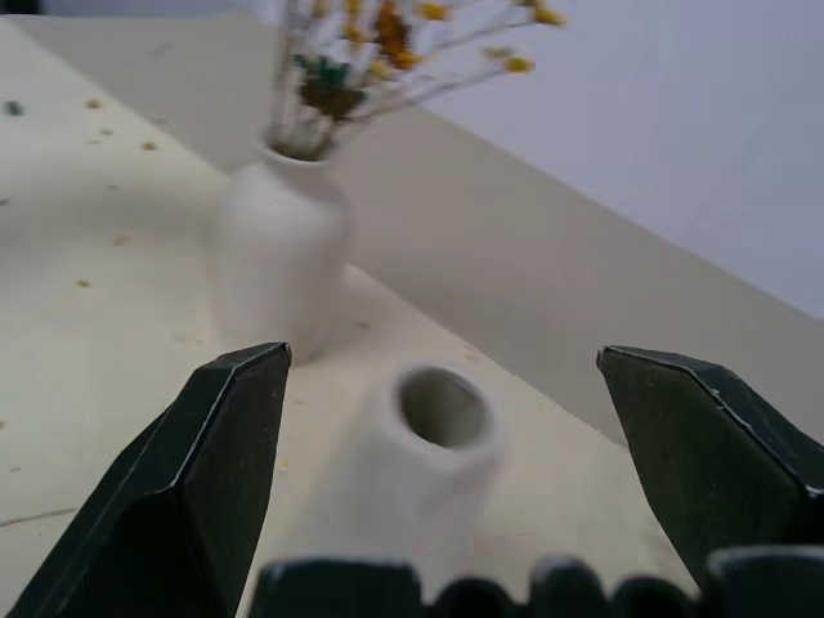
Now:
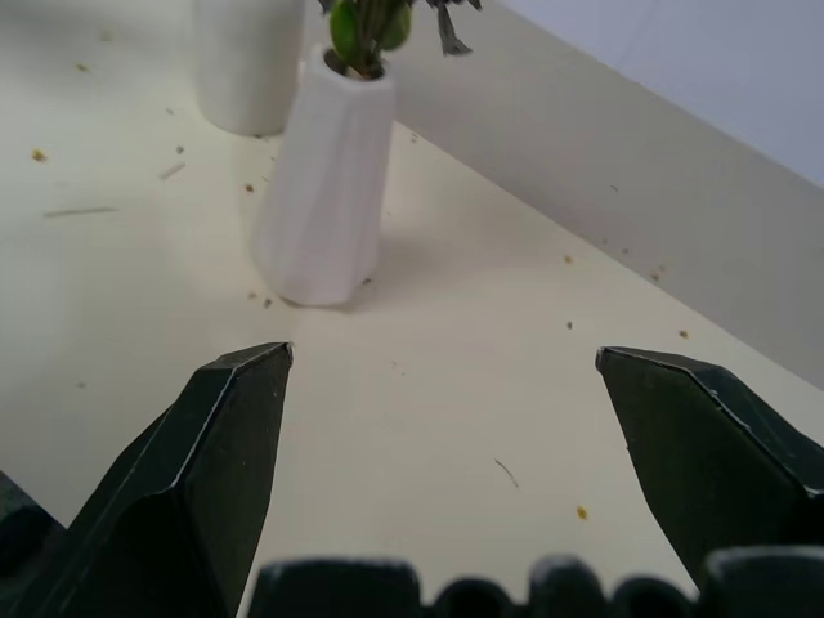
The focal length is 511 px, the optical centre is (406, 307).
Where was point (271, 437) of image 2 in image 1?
on the gripper
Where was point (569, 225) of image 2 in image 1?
hidden
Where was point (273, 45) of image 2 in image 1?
[318, 277]
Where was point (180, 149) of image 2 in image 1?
hidden
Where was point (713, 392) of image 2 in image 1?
on the gripper
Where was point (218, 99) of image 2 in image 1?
[244, 331]
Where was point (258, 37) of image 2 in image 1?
[301, 271]
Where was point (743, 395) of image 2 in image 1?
on the gripper
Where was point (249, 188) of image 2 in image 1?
hidden
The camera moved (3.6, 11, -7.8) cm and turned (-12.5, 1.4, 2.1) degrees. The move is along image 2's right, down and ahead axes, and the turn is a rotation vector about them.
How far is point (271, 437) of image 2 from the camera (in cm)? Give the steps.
Same point in image 1: it moves with the camera, so can't triangulate
Depth by eye ≈ 9.0 cm
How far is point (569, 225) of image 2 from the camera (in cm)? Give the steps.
Same point in image 1: hidden, so can't triangulate
Depth by eye ≈ 49.1 cm
